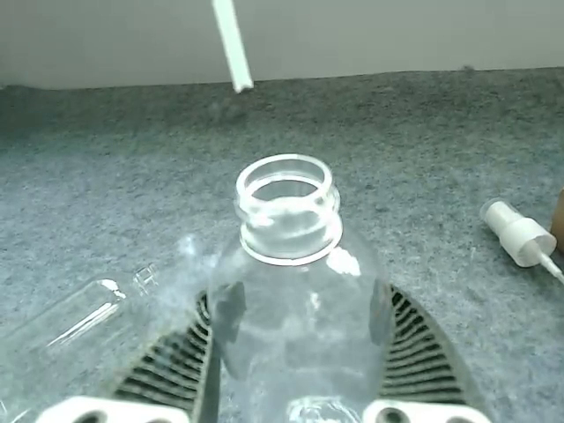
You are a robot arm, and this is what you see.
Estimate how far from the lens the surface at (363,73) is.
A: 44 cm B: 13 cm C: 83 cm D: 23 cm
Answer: A
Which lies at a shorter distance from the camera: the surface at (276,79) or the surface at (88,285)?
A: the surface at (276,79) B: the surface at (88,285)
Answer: B
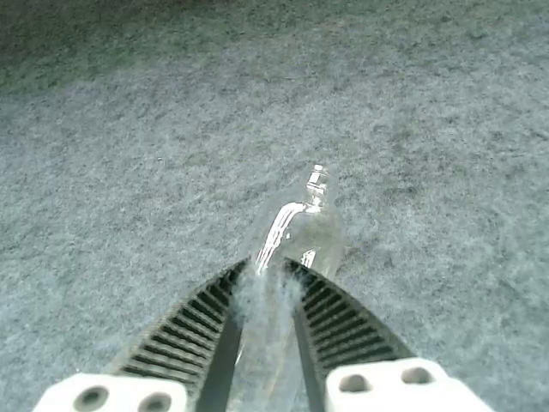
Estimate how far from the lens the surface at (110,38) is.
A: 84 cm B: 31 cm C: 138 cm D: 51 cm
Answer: B
